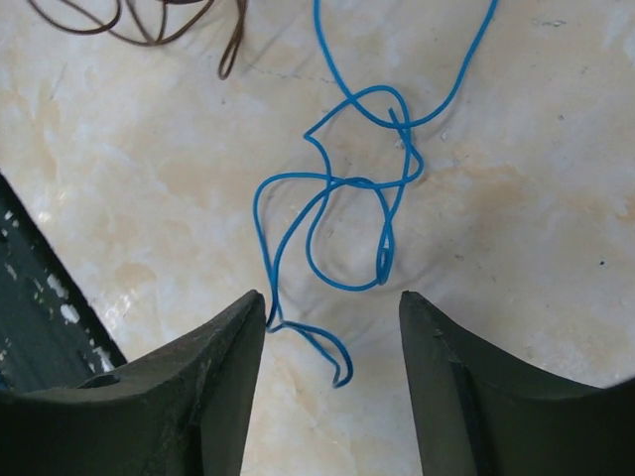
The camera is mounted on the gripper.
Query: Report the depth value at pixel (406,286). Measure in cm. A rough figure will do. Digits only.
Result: 16
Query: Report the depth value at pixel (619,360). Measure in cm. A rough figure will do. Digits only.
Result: 14
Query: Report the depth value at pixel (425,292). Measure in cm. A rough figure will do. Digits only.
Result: 16
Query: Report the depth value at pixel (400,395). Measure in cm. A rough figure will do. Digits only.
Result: 17
